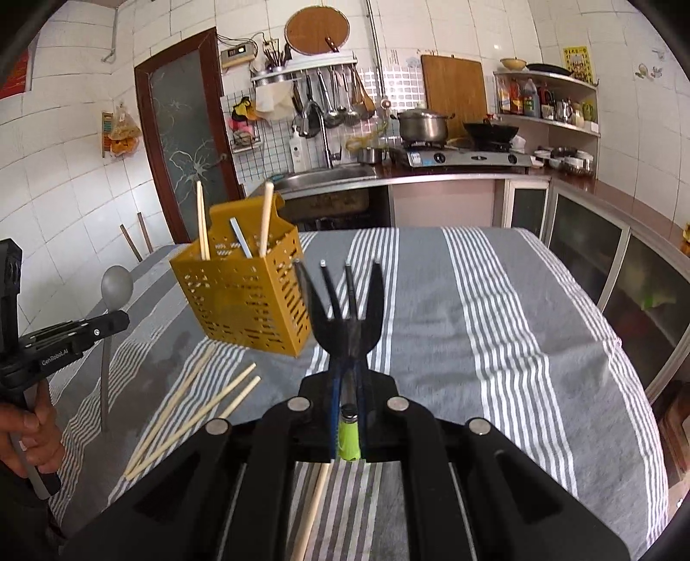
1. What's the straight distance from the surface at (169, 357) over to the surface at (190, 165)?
It's about 158.1 cm.
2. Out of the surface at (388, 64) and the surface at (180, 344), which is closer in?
The surface at (180, 344) is in front.
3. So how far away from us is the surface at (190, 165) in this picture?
It's roughly 138.7 cm from the lens.
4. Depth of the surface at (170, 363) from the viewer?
It's about 29.7 cm away.
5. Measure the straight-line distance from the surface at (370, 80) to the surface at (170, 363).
Looks like 160.4 cm.
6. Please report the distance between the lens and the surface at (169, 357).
It's about 30.6 cm away.
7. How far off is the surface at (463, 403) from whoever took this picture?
The camera is 21.0 cm from the surface at (463, 403).
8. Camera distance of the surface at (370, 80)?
It's about 118.9 cm away.
